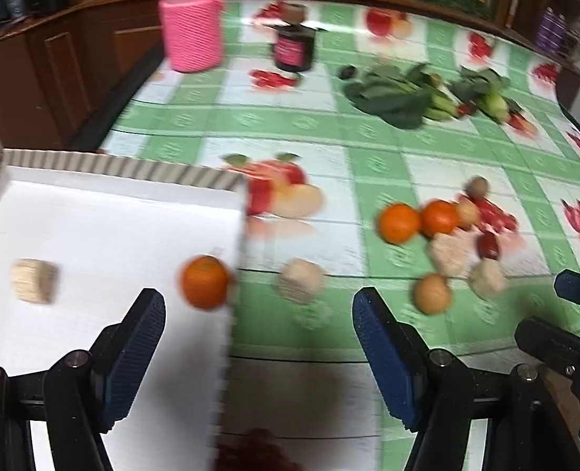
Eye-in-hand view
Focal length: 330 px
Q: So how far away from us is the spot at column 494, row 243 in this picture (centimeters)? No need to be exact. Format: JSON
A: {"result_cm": 22}
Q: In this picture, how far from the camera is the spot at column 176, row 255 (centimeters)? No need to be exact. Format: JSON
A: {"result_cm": 20}
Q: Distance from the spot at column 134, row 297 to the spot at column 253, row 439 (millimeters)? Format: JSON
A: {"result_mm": 109}
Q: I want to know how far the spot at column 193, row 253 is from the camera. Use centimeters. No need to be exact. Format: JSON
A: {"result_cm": 21}
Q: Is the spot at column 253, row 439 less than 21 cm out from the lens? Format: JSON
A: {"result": true}
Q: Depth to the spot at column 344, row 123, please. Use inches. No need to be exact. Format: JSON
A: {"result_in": 13}
